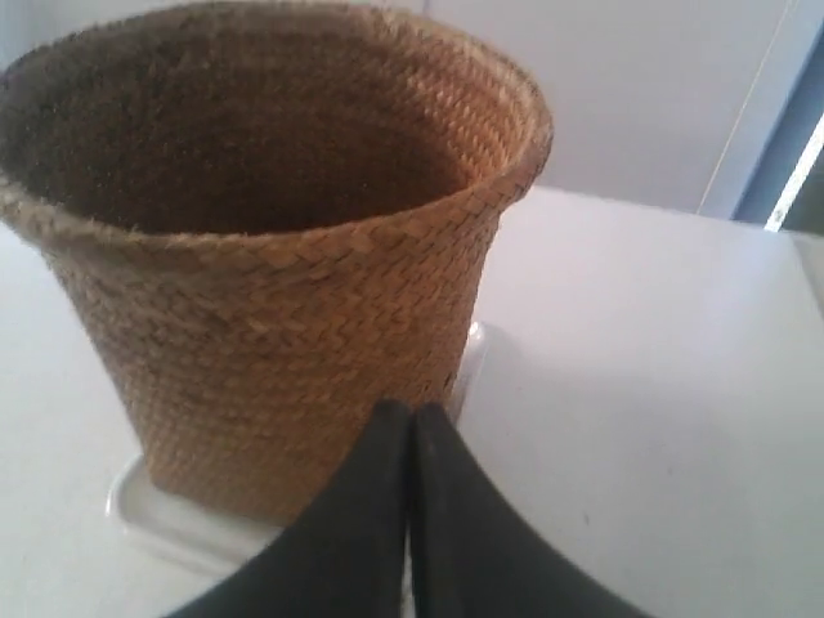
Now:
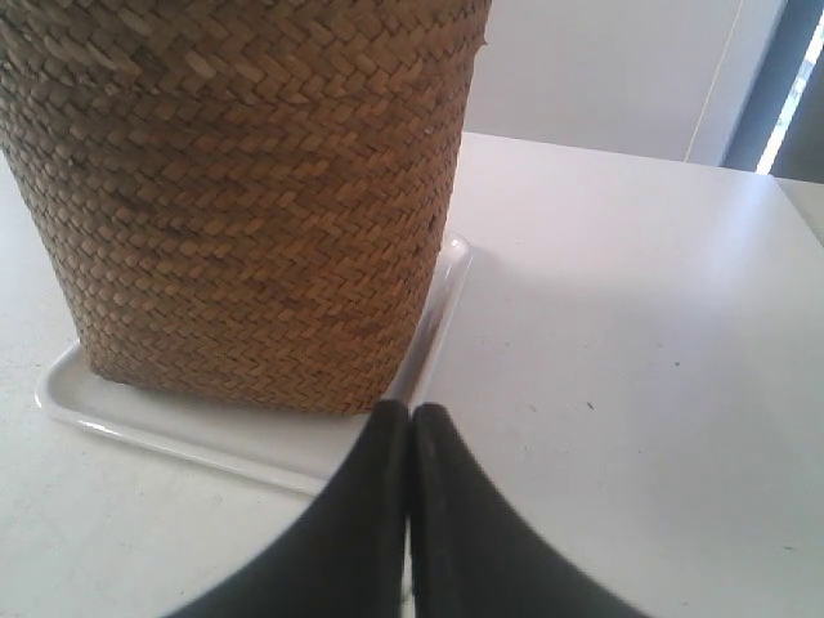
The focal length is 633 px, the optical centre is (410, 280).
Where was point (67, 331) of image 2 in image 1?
[127, 434]
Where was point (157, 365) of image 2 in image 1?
[209, 496]
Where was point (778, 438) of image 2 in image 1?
[759, 550]
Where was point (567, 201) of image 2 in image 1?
[580, 269]
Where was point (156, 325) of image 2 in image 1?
[208, 474]
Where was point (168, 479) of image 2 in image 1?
hidden
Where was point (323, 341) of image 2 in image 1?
hidden
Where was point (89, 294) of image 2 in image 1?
[151, 447]
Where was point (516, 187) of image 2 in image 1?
[532, 252]
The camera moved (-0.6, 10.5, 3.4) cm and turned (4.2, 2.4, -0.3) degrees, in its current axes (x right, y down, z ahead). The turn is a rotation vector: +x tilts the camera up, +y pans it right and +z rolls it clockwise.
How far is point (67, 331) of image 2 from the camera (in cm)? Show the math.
Same point in image 1: (127, 434)
Lens distortion: small
Corrected for the turn = (127, 434) rotated by (-4.2, -2.4, 0.3) degrees = (87, 486)
Disparity in y = 486 - 331 = 155 px
Pixels from centre = 486 - 280 = 206 px
Depth = (focal length × move down - pixels from centre × move ahead) / disparity = (633 × 10.5 - 206 × 3.4) / 155 = (6646.5 - 700.4) / 155 = 5946.1 / 155 = 38.4 cm
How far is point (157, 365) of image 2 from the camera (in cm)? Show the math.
Same point in image 1: (209, 496)
Lens distortion: small
Corrected for the turn = (209, 496) rotated by (-4.2, -2.4, 0.3) degrees = (172, 552)
Disparity in y = 552 - 365 = 187 px
Pixels from centre = 552 - 280 = 272 px
Depth = (focal length × move down - pixels from centre × move ahead) / disparity = (633 × 10.5 - 272 × 3.4) / 187 = (6646.5 - 924.8) / 187 = 5721.7 / 187 = 30.6 cm
